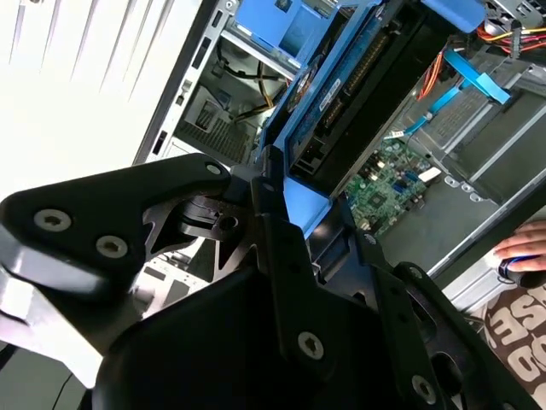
How much further from the camera does the disk seen at (350, 85) appear to be than the point at (90, 225)? No need to be exact. Spell it out.
Seven centimetres
Could you estimate how far the point at (432, 40) is from the camera? No need to be exact. Spell it out.
Thirteen centimetres
Depth-wise, how much farther is the point at (142, 286) than the point at (171, 78)? No need to be exact. Spell it out.
Thirty-five centimetres
